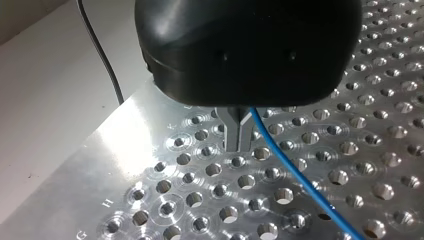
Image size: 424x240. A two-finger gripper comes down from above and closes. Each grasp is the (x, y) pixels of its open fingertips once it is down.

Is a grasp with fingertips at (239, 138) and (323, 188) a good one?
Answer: Yes

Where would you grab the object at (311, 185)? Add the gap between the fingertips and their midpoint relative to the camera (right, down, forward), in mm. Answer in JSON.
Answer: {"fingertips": [[257, 141], [364, 228]], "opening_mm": 65, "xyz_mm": [42, 24, 145]}

